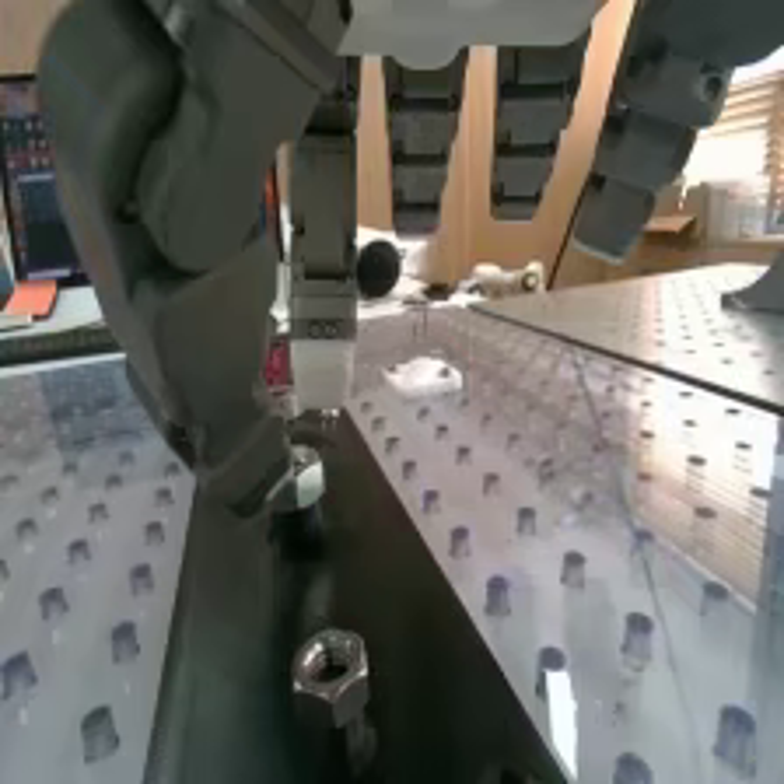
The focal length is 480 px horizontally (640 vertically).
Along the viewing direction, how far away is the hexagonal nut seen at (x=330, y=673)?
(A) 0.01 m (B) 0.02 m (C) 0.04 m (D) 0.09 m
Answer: D
